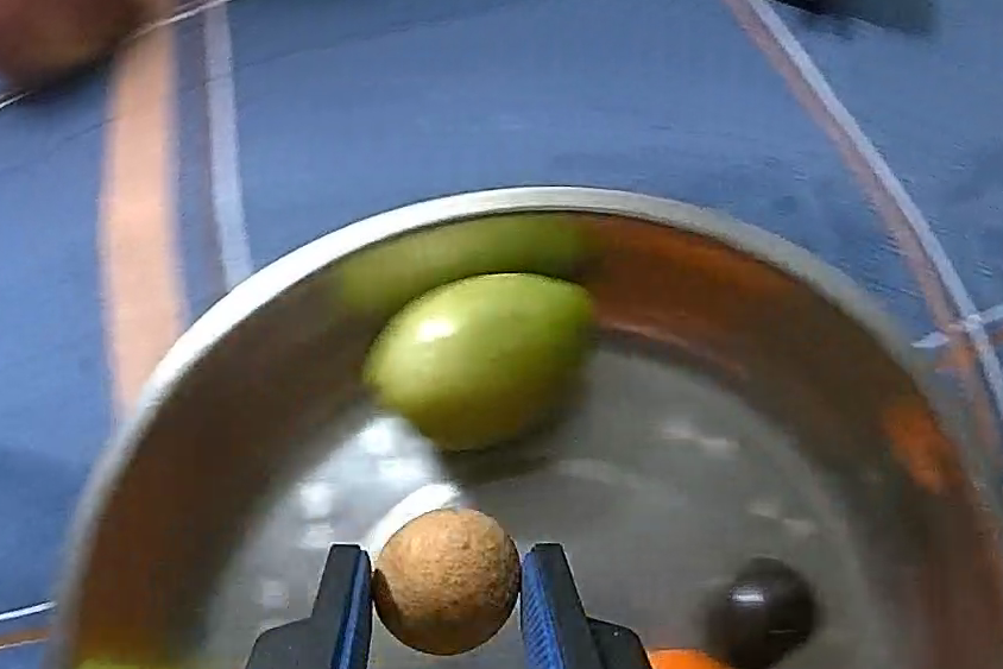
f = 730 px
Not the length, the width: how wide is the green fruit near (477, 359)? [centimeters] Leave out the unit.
4.8
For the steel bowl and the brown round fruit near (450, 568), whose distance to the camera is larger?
steel bowl
